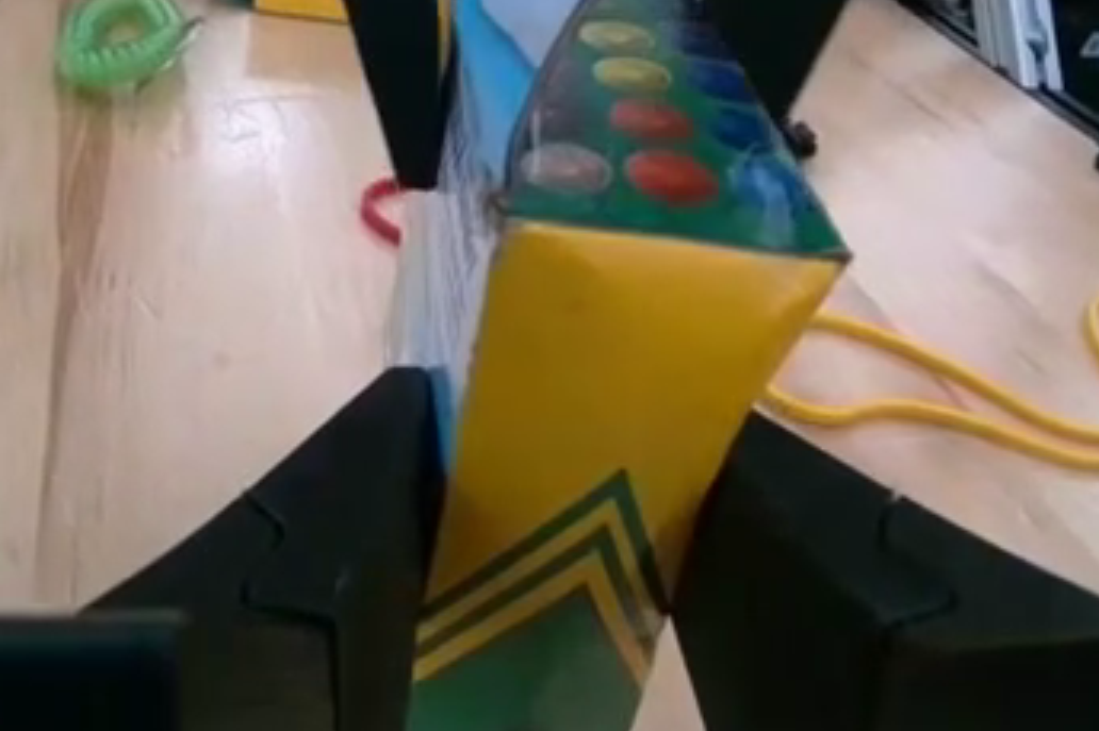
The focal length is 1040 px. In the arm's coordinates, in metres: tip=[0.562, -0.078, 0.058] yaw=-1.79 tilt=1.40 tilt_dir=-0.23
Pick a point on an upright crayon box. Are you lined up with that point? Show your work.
Upright crayon box: at (614, 311)
Where the gripper would land if lowered vertically: (541, 422)
Gap right in the image: about -0.001 m
Gap up in the image: about -0.024 m (measured parallel to the ground, though from here the point appears above the landing spot)
Image right, in the arm's axes = (cos(yaw), sin(yaw)) = (cos(-1.79), sin(-1.79)) = (-0.217, -0.976)
Image up, in the arm's axes = (-sin(yaw), cos(yaw)) = (0.976, -0.217)
Move = gap right * image right + gap up * image up = -0.001 * (-0.217, -0.976) + (-0.024) * (0.976, -0.217) = (-0.023, 0.006) m
Target = tip + move = (0.562, -0.078) + (-0.023, 0.006) = (0.539, -0.072) m
Length of the move = sqrt((-0.023)^2 + 0.006^2) = 0.024 m
Lined up (within 0.02 m)? 0.024 >= 0.02, so no
